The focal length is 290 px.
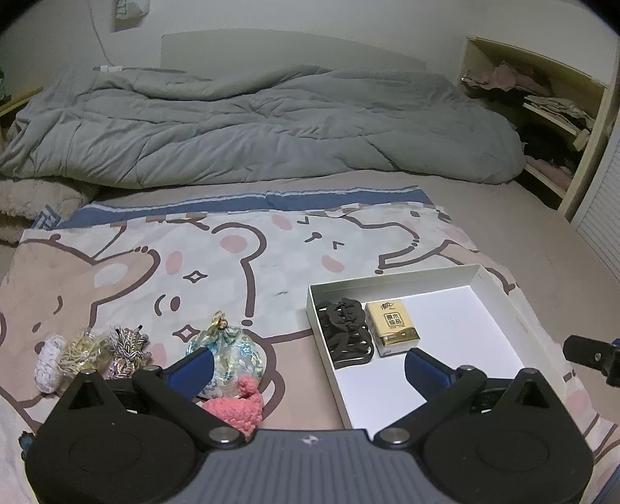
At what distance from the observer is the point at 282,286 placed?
434 mm

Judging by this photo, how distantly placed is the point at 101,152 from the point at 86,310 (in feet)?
1.298

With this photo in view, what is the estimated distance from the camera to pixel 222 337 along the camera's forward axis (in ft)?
1.080

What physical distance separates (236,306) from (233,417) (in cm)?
18.0

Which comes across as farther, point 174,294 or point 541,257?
point 541,257

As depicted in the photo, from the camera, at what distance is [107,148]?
19.64 inches

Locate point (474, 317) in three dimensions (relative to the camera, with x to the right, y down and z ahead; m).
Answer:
(0.275, 0.058, 0.423)

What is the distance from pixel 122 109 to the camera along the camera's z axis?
0.579m

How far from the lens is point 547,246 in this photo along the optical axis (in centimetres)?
65.4

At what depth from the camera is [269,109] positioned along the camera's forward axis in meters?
0.795

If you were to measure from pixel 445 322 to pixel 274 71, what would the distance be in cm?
98.7

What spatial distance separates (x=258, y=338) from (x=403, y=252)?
318 millimetres

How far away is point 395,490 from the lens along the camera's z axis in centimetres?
4.3

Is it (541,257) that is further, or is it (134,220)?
(541,257)

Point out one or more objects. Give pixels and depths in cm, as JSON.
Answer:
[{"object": "floral pouch", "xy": [229, 349], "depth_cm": 31.3}, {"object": "black hair clip", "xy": [347, 333], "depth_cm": 33.5}, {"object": "yellow tissue pack", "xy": [391, 324], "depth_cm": 36.8}, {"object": "white open box", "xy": [500, 289], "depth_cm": 41.0}, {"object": "grey duvet", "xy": [252, 128], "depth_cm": 68.3}]

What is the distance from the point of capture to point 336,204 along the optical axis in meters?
0.621

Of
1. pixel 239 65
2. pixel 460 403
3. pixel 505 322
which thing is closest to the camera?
pixel 460 403

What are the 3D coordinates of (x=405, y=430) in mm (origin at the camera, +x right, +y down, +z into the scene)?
(23, 36, 62)
